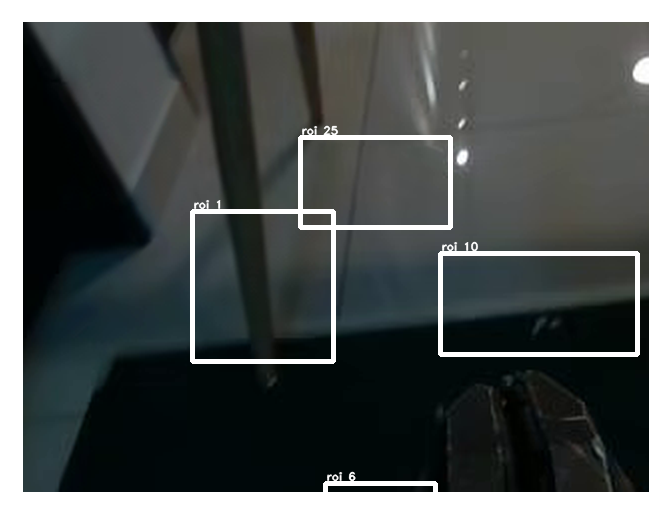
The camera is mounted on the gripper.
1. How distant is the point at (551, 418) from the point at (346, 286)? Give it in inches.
44.2
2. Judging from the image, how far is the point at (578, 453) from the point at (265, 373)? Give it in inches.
41.0
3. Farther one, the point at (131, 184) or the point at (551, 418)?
point at (131, 184)
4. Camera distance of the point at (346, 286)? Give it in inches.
47.6
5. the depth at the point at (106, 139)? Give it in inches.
52.0
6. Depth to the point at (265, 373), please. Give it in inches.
43.5
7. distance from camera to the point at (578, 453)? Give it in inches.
3.1
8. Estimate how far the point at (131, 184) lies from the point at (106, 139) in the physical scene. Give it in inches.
3.5
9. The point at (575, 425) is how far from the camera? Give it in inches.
3.4
